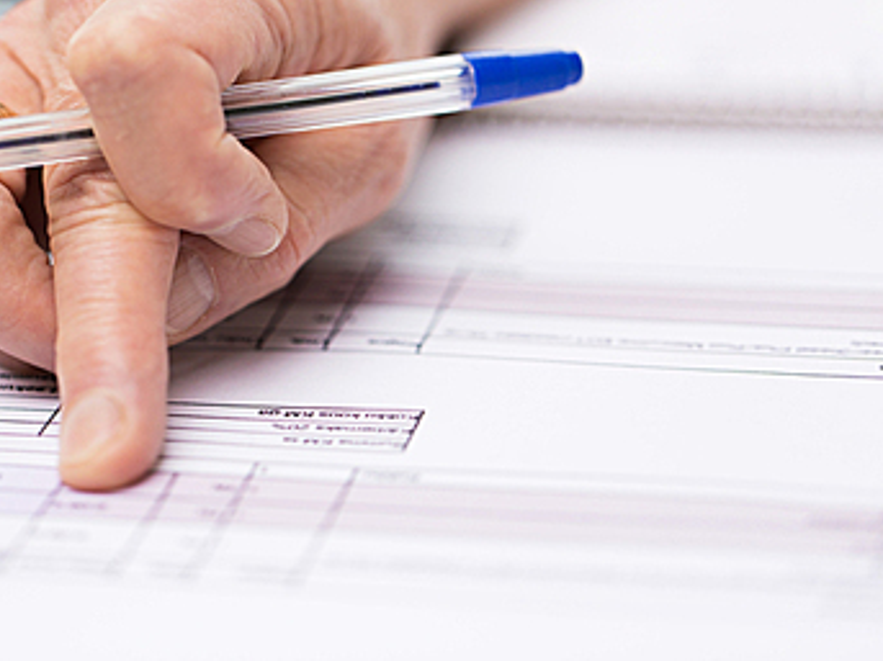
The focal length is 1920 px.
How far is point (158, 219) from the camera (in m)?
0.279
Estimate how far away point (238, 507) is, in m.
0.266
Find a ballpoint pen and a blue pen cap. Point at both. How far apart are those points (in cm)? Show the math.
Ballpoint pen: at (238, 106), depth ≈ 28.9 cm
Blue pen cap: at (521, 73), depth ≈ 31.5 cm
Gap in the image plane ≈ 4.7 cm
Depth gap = 31.5 − 28.9 = 2.6 cm
Straight-line distance = √(gap in the image plane² + depth gap²) = √(4.7² + 2.6²) = 5.4 cm
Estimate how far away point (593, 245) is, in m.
0.337
